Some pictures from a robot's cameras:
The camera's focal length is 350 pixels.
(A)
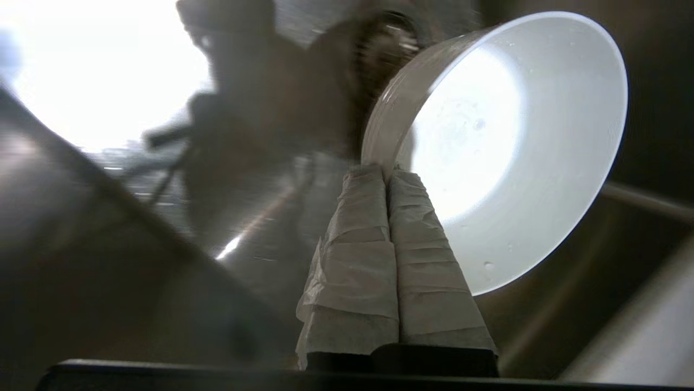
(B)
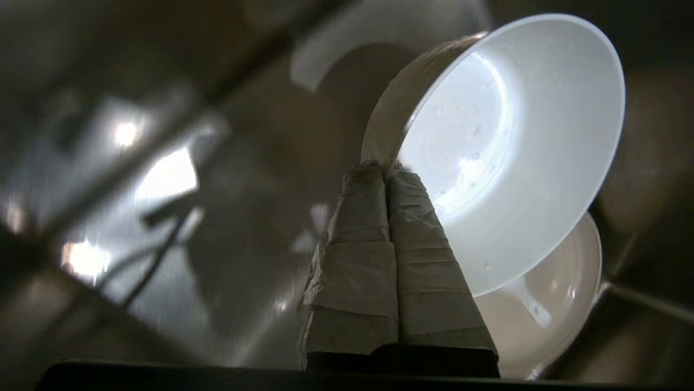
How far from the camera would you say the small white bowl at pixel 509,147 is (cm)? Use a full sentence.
From the lens, the small white bowl at pixel 509,147 is about 20.7 centimeters away.
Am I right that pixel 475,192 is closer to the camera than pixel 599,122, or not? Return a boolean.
False
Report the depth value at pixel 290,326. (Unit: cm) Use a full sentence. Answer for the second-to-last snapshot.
Looking through the camera, pixel 290,326 is about 34.3 centimeters away.
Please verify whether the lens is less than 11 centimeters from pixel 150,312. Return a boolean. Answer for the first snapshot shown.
False
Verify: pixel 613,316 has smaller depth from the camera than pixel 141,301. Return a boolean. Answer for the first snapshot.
False
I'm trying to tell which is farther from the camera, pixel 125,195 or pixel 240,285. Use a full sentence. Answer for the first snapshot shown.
Between pixel 125,195 and pixel 240,285, the one lying at greater depth is pixel 240,285.
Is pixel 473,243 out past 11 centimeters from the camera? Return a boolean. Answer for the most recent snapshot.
True
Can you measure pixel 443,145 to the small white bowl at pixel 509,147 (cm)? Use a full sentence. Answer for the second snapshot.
Pixel 443,145 and the small white bowl at pixel 509,147 sit about 4.3 centimeters from each other.
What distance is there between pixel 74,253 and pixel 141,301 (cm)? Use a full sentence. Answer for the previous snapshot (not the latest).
Measured point to point, pixel 74,253 and pixel 141,301 are 5.8 centimeters apart.
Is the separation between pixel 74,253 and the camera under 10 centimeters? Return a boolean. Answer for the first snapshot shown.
False
